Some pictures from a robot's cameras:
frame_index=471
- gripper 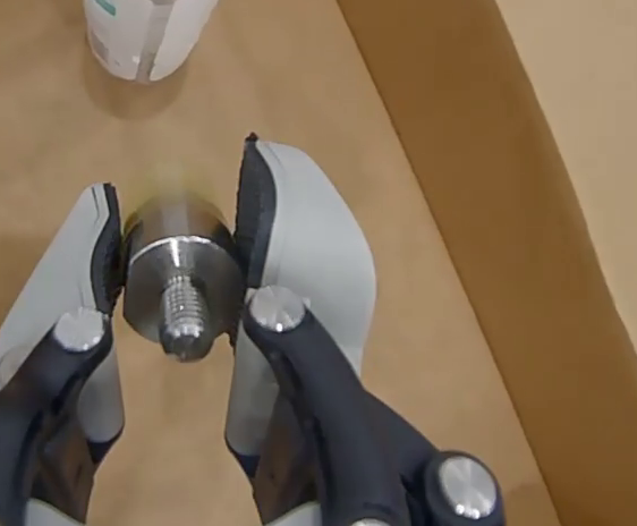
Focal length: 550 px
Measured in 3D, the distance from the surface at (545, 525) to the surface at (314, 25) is 23.4 cm.
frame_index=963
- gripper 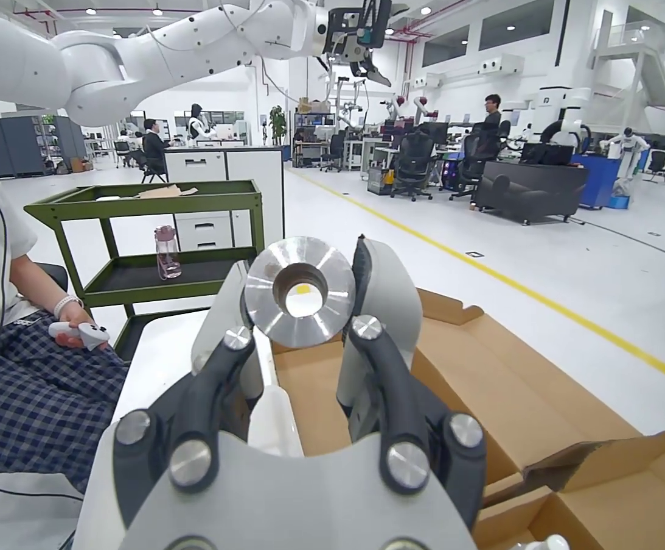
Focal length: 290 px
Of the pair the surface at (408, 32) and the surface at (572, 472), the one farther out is the surface at (408, 32).
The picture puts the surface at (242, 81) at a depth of 587.4 cm.
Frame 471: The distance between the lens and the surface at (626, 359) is 19.1 cm.
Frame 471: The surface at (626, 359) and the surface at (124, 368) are 16.6 cm apart.
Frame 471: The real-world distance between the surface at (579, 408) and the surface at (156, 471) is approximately 15.6 cm.
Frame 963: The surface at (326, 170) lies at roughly 668.4 cm from the camera.
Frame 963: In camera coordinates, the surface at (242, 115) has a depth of 608.2 cm.
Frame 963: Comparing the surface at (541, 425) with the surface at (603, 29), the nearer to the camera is the surface at (541, 425).
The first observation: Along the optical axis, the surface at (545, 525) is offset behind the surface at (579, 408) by 4.4 cm.
